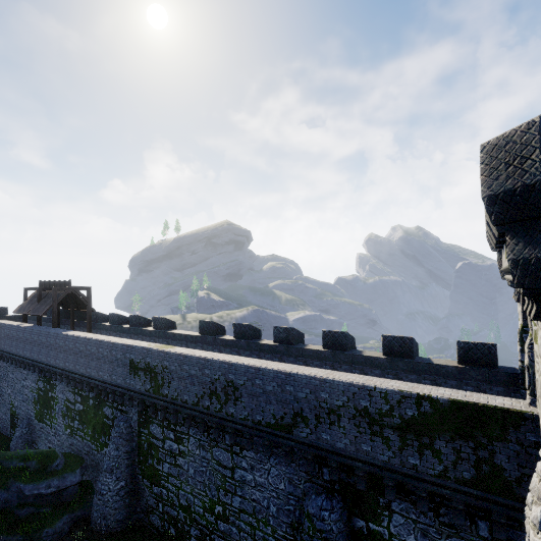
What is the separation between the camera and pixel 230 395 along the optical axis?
14.7 m

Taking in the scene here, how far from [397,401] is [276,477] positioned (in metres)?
6.70

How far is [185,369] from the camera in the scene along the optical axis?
53.5 feet

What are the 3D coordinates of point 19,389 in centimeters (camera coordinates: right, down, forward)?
(-2267, 1082, 2907)

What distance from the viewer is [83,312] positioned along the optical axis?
100ft

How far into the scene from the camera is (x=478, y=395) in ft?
33.2

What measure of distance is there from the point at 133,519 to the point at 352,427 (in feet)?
51.2

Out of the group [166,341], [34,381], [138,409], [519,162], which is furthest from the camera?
[34,381]

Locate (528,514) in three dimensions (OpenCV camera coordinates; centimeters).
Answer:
(568, 538, 737)

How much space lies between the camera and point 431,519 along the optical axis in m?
10.6

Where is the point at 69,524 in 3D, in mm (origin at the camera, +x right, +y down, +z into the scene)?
(-11372, 14376, 18332)

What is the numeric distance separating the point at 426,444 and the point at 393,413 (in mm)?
1210

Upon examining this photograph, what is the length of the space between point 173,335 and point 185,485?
9.14 meters

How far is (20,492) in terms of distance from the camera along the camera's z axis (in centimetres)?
1843

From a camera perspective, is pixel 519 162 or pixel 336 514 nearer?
pixel 519 162

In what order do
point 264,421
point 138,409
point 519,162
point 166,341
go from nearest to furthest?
point 519,162 < point 264,421 < point 138,409 < point 166,341

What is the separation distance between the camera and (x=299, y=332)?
18259 millimetres

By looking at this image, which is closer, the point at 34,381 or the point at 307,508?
the point at 307,508

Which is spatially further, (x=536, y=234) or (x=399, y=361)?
(x=399, y=361)

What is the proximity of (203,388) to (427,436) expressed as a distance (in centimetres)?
972

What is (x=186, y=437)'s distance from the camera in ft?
55.5

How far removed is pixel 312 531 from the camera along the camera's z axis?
1191 cm

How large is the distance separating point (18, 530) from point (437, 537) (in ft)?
68.1
